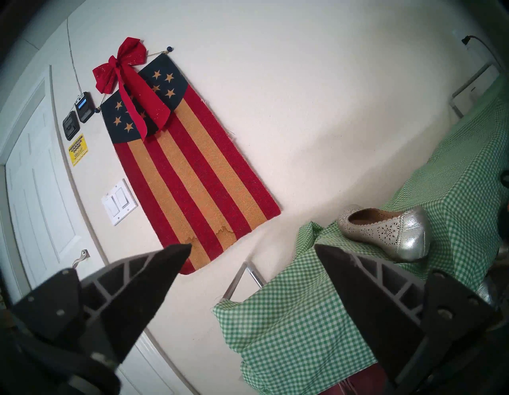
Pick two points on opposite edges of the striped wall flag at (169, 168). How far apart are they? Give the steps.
Actual span ≈ 33.5 cm
Endpoints: (135, 193), (224, 131)
Span in the image = √((224 − 135)² + (193 − 131)²) = 108 px
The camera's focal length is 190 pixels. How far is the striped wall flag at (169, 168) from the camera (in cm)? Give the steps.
Distance = focal length × actual span / span in the image = 190 × 33.5 / 108 = 58.9 cm
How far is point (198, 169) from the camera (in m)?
0.56
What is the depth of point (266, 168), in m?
0.54
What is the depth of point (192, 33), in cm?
63.2
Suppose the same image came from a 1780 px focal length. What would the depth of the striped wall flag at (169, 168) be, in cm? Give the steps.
Distance = focal length × actual span / span in the image = 1780 × 33.5 / 108 = 552.1 cm
